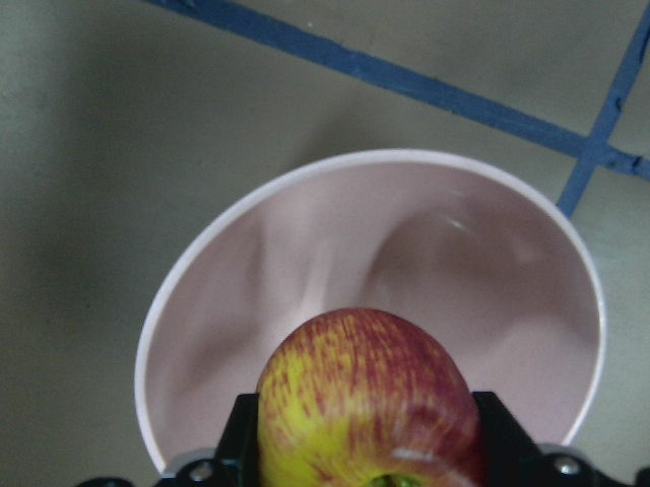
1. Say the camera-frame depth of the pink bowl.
211mm.
